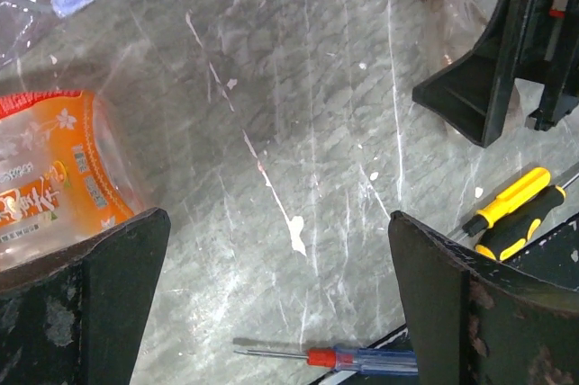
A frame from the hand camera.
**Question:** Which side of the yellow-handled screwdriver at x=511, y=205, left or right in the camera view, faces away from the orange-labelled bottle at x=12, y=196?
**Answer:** right

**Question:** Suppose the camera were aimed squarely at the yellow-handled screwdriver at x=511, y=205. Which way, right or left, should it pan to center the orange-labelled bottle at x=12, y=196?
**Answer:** left

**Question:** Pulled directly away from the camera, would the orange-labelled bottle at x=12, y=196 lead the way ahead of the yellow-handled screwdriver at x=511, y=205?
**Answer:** no

